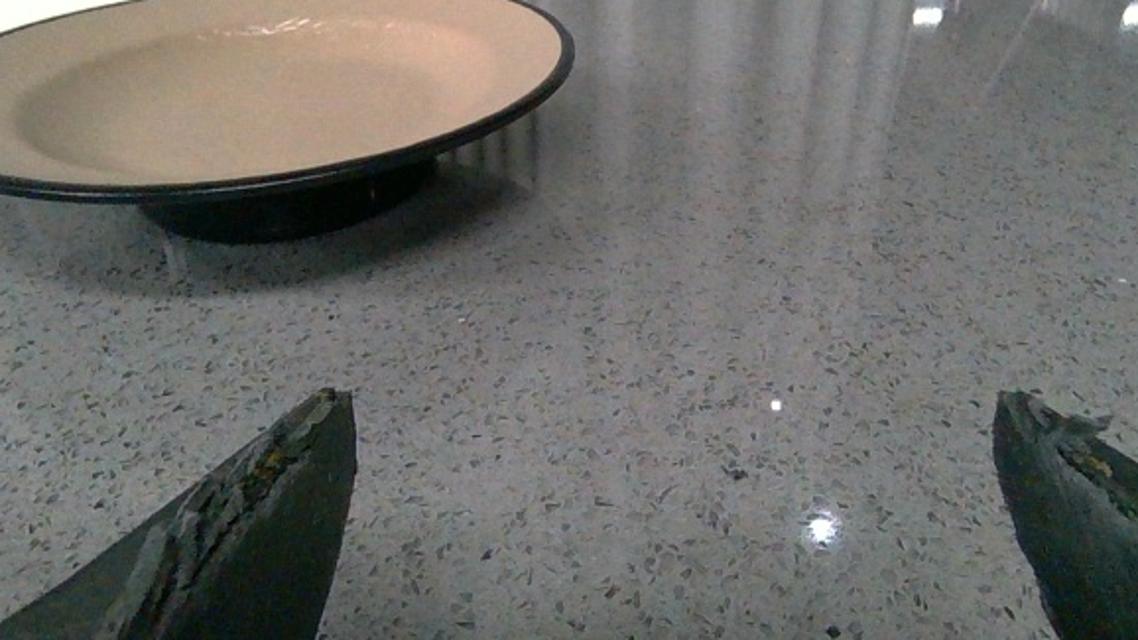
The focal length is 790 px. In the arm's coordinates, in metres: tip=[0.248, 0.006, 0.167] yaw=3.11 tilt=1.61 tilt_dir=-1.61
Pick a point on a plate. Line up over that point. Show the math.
Plate: at (168, 105)
Going straight down, the gripper lands: below the image
Error right in the image ≈ -0.179 m
Error up in the image ≈ 0.220 m
Image right, in the arm's axes = (cos(yaw), sin(yaw)) = (cos(3.11), sin(3.11)) = (-1.000, 0.032)
Image up, in the arm's axes = (-sin(yaw), cos(yaw)) = (-0.032, -1.000)
Move = error right × image right + error up × image up = -0.179 × (-1.000, 0.032) + 0.220 × (-0.032, -1.000) = (0.172, -0.226) m
New position = tip + move = (0.248, 0.006) + (0.172, -0.226) = (0.420, -0.220) m
Distance to move = √(0.172² + (-0.226)²) = 0.284 m
Lined up before moving (within 0.02 m)? 0.284 ≥ 0.02, so no
